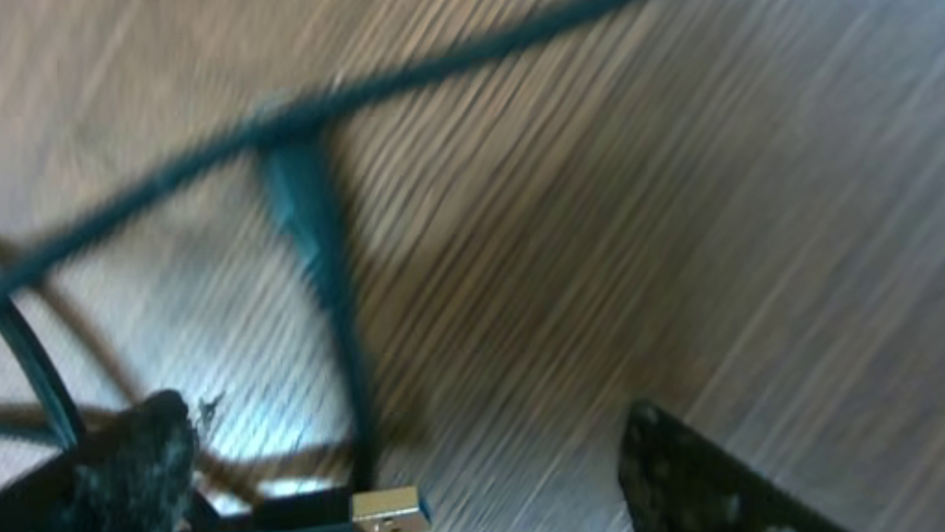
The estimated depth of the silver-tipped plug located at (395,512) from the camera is 0.115 m.
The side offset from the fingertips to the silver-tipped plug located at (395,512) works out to 0.002 m to the left.
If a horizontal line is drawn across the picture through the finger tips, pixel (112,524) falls below it.
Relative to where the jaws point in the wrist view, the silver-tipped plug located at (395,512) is 0.030 m down.
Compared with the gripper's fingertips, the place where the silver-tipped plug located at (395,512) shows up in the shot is lower.
